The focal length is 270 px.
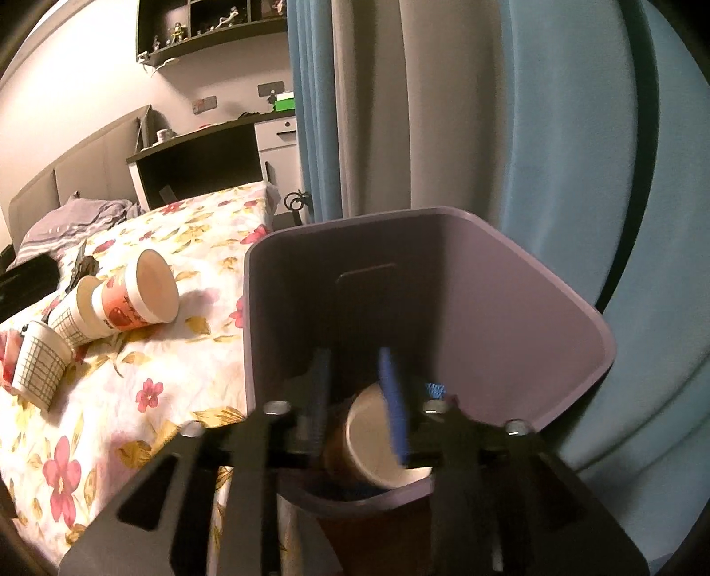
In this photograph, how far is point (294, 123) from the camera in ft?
3.653

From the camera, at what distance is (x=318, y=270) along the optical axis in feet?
0.908

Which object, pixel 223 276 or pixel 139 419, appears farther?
pixel 223 276

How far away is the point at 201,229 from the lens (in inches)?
14.97

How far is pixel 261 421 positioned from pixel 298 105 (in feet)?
4.053

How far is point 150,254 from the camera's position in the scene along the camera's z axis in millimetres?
202

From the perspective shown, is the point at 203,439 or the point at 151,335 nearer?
the point at 203,439

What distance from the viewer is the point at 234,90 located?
4.309 ft

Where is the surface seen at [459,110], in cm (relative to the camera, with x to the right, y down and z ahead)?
(11.0, -18.5, 22.2)

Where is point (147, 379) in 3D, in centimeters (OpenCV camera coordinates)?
(-16.5, 7.2, 16.7)

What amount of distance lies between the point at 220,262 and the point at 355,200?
231mm

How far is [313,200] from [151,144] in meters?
1.235

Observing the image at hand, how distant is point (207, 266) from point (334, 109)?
340mm

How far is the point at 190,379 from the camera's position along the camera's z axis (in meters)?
0.170

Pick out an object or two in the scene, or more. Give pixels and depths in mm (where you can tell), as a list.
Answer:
- purple bin (555, 319): 174 mm
- brown paper cup (373, 448)

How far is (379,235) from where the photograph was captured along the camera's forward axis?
27.6 cm

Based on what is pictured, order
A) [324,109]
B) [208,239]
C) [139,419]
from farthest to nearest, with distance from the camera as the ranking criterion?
[324,109], [208,239], [139,419]

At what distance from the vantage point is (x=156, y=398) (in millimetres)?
154
